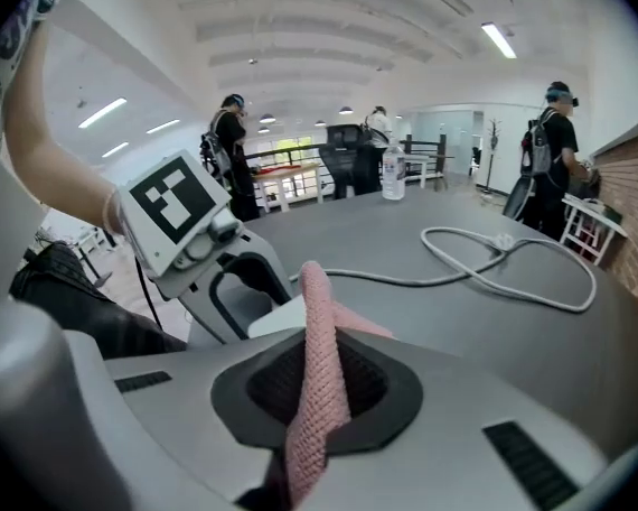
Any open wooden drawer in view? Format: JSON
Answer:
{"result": false}
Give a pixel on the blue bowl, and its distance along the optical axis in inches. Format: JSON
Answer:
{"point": null, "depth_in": null}
